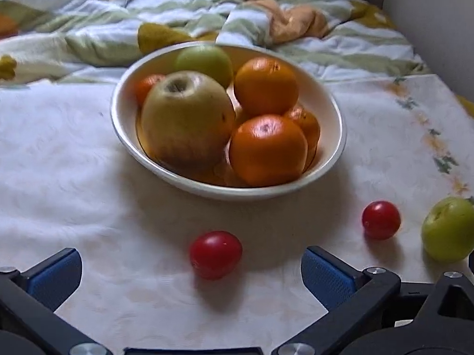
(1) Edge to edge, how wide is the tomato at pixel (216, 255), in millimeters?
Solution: Approximately 33 millimeters.
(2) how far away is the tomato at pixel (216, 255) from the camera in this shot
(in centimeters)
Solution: Approximately 20.7 centimeters.
